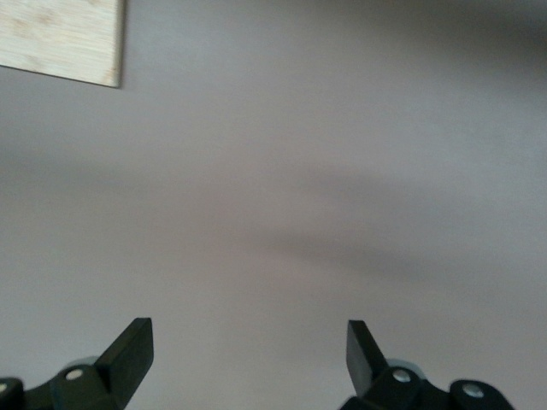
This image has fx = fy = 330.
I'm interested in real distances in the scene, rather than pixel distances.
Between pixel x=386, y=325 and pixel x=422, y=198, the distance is 0.227 m.
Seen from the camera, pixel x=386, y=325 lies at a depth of 0.559 m.
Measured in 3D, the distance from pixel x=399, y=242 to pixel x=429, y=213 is 0.061 m.
